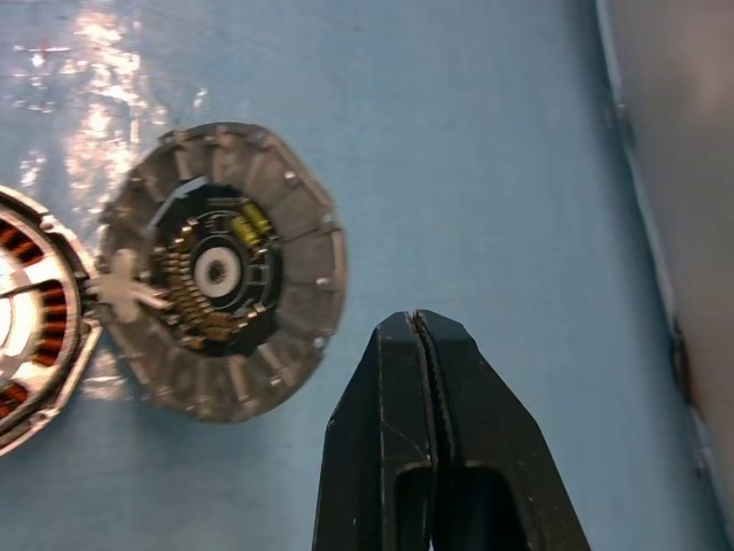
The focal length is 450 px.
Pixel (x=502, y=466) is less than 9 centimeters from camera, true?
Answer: yep
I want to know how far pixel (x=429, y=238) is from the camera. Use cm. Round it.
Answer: 30
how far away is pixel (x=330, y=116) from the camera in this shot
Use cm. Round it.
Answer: 28
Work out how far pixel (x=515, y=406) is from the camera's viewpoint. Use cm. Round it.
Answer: 7
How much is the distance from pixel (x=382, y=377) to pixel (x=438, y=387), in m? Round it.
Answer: 0.01
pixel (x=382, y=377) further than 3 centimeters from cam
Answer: yep
